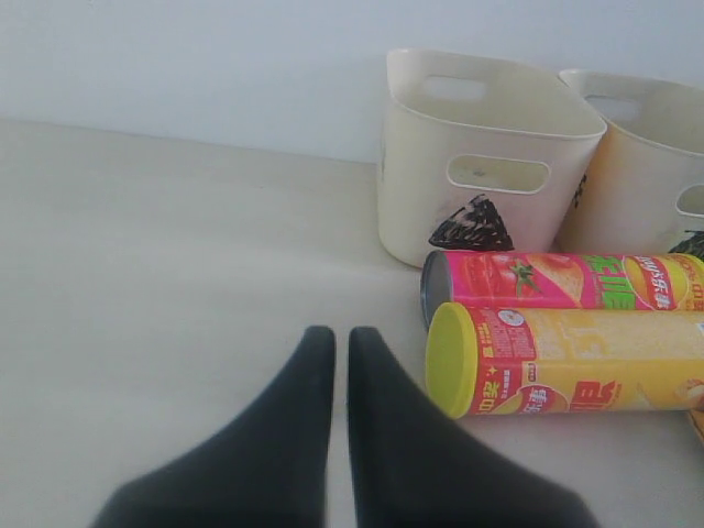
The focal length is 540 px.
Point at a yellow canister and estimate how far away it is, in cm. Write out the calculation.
Position in the image: (495, 360)
Opposite edges: (564, 310), (564, 411)
Span in pixels = 411 − 310 = 101 px
Physical span ≈ 6.0 cm
Depth = focal length × physical span ÷ span in pixels = 540 × 6.0 ÷ 101 = 32.1 cm
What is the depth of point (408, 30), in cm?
58.9
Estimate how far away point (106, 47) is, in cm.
60.0
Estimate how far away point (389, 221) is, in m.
0.478
